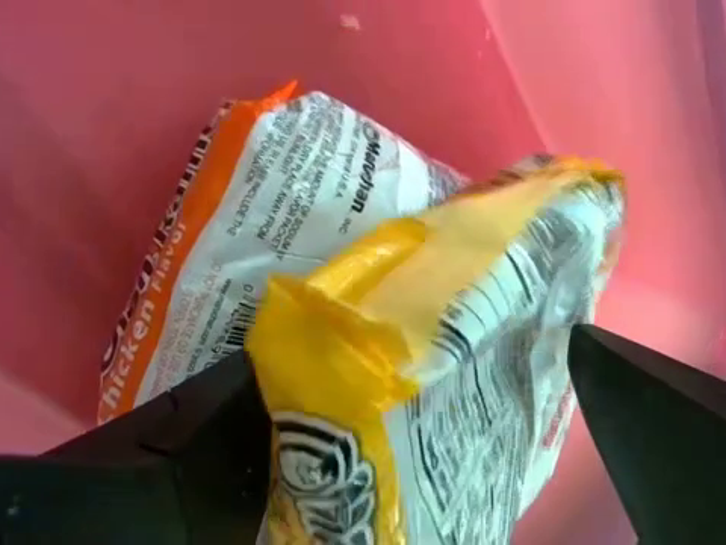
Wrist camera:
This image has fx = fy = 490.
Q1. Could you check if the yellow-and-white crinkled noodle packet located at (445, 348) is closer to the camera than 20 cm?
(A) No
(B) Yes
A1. B

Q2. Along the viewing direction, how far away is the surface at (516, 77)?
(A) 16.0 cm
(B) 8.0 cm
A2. A

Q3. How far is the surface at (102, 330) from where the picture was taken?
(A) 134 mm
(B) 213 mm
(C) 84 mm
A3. A

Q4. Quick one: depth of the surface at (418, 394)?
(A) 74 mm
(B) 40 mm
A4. A

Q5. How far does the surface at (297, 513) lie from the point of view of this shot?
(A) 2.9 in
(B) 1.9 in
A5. A

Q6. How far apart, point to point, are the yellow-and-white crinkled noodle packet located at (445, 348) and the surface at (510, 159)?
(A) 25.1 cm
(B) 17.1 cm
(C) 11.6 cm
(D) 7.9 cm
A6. C

